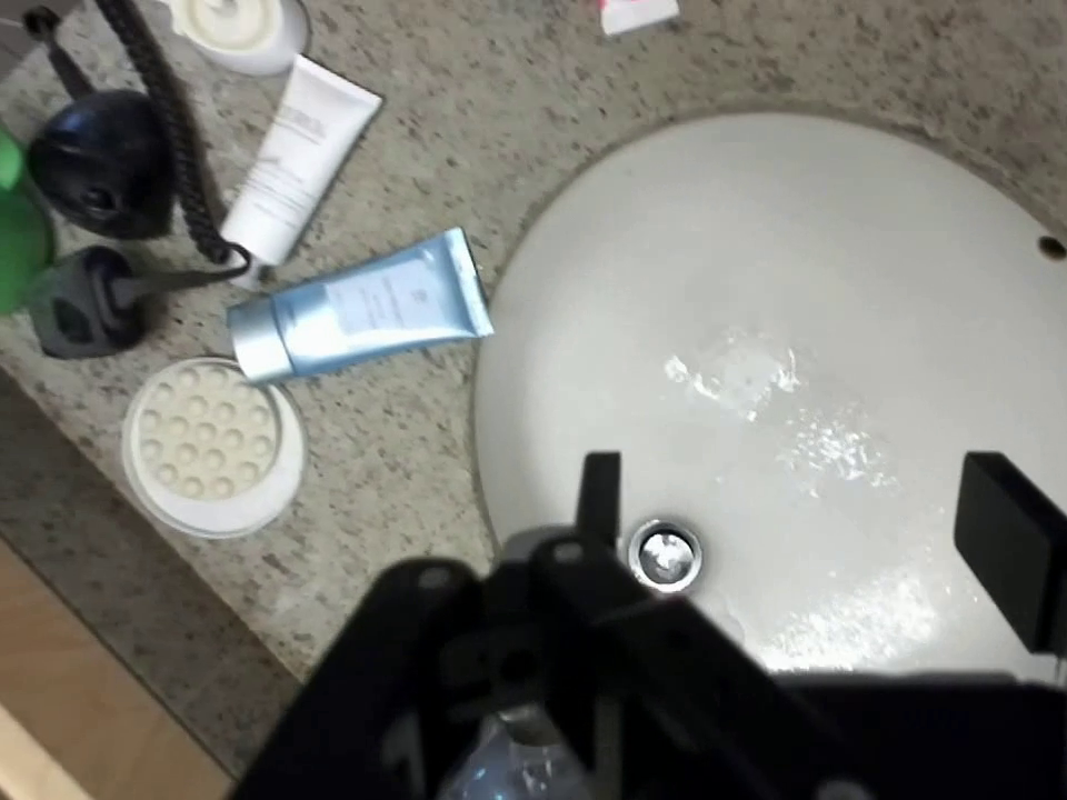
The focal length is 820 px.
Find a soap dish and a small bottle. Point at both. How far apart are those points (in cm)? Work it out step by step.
Soap dish: pixel (213, 437), depth: about 40.8 cm
Small bottle: pixel (401, 303), depth: about 39.7 cm
Offset across the image: about 11.7 cm
Depth offset = 40.8 - 39.7 = 1.1 cm
Total distance = sqrt(offset across the image^2 + depth offset^2) = sqrt(11.7^2 + 1.1^2) = 11.8 cm
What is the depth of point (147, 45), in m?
0.392
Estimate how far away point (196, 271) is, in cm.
37.8
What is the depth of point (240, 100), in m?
0.401
